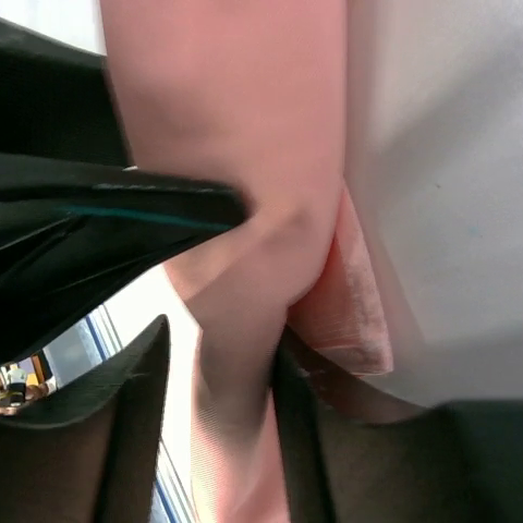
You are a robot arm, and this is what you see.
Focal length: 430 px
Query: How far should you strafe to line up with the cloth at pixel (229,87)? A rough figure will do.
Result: 3 millimeters right
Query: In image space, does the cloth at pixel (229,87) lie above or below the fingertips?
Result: above
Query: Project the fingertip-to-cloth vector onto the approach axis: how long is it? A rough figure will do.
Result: 8 millimeters
